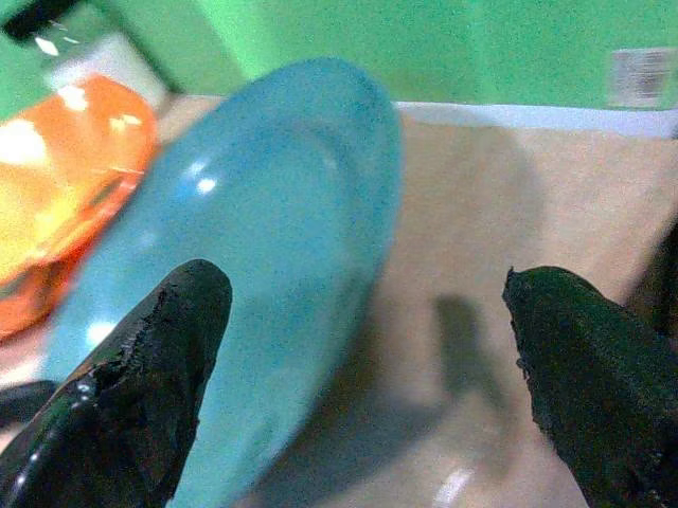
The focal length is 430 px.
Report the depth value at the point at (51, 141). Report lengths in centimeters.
About 35.8 cm.
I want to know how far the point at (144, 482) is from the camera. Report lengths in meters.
Somewhere near 0.063 m.
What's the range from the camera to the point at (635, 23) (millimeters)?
It's about 145 mm away.
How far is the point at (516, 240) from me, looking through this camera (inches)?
6.4 in or so.
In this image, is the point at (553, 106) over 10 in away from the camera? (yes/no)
no
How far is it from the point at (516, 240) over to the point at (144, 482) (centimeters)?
~14.4 cm
